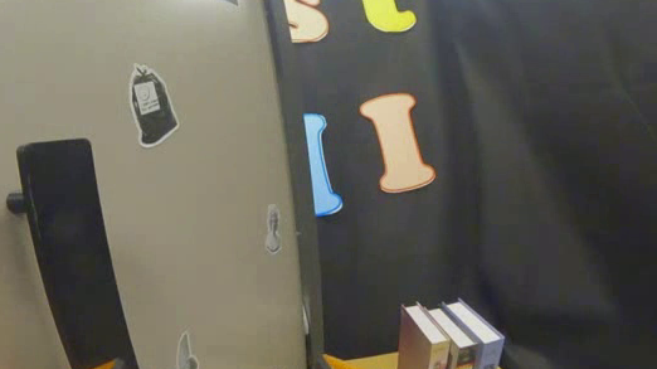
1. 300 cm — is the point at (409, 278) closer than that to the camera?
yes
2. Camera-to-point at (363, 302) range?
112.5 cm
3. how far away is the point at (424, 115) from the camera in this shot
116.2 cm
